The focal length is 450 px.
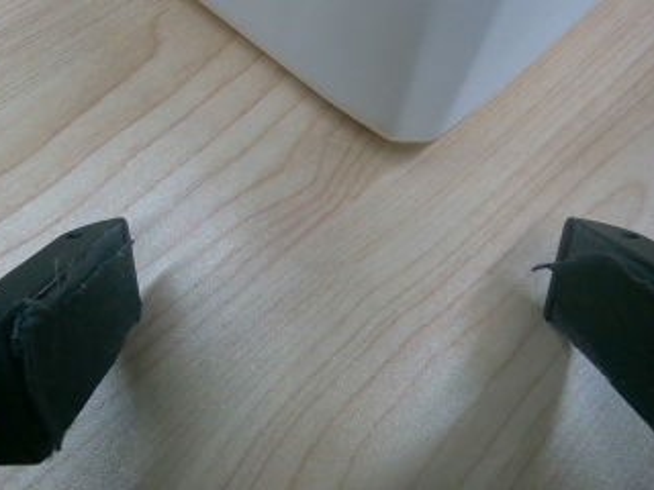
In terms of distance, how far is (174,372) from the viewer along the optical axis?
3.66 inches

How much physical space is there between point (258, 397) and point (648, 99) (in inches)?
5.31

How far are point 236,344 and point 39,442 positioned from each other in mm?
43

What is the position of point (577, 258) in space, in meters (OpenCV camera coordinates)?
(0.045, 0.002, 0.081)

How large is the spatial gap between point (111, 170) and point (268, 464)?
0.264 feet

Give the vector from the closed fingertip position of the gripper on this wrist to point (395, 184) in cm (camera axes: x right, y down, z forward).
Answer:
(1.2, -1.7, 0.2)

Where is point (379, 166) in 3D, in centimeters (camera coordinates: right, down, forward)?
(1.3, -2.0, 11.6)

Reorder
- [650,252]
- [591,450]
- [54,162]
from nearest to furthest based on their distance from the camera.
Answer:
[650,252]
[591,450]
[54,162]

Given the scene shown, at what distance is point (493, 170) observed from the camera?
0.386ft

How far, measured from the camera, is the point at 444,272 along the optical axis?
0.346ft

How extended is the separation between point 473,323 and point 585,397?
0.089ft

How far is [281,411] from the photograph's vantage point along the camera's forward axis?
91 mm

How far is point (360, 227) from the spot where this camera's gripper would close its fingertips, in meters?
0.008

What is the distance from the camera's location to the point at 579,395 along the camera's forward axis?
96 mm

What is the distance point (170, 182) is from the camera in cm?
11.1

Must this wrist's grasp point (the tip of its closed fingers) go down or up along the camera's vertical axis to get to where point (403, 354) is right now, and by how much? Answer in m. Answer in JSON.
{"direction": "down", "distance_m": 0.022}

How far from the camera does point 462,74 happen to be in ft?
0.309

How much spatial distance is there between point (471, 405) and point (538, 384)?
1.6cm

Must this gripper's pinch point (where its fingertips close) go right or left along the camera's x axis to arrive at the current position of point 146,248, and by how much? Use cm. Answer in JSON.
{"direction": "left", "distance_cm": 4.8}

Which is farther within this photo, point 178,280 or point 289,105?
point 289,105

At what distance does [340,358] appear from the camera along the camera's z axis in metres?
0.096

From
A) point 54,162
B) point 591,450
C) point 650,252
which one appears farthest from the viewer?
point 54,162

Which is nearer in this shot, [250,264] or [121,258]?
[121,258]

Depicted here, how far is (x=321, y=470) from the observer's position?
0.087 m

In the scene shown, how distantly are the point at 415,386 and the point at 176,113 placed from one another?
0.305 ft

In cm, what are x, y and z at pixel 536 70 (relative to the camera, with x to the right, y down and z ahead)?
(6.1, -5.1, 13.2)
